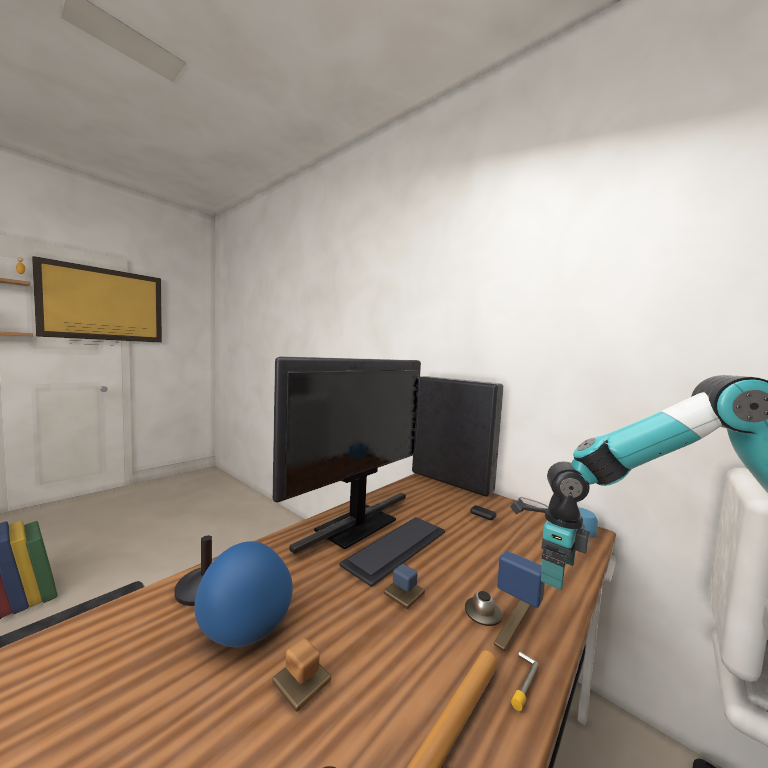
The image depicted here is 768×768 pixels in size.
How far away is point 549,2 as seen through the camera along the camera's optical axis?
4.401ft

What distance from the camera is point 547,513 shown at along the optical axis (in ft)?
2.27

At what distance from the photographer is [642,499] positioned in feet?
4.39

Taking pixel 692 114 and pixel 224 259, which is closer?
pixel 692 114

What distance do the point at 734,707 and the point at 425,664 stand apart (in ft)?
3.06

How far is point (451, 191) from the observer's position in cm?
183.3

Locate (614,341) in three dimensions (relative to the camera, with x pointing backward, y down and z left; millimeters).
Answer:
(-1378, -177, -959)

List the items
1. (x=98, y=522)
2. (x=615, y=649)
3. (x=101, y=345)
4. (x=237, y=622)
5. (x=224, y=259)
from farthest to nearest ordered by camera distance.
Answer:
(x=224, y=259), (x=101, y=345), (x=98, y=522), (x=615, y=649), (x=237, y=622)

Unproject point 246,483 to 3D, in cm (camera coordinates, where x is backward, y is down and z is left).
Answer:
(-351.0, 105.5, 145.7)

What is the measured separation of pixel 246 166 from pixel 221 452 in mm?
2937

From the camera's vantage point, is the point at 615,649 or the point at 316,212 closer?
the point at 615,649

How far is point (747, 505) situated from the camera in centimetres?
90.2

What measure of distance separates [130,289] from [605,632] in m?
4.30

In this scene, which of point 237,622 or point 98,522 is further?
point 98,522

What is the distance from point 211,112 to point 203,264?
191.2 centimetres

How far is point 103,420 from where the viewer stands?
3146 millimetres

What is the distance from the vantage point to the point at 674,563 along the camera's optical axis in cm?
128.2

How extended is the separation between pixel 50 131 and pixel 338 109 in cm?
212.2

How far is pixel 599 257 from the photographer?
4.595ft

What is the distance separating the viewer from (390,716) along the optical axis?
647 mm

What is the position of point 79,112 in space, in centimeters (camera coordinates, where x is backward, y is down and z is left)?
(-213.3, -174.9, 196.1)

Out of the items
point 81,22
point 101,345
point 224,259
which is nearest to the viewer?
point 81,22

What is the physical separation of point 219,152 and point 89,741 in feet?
10.30
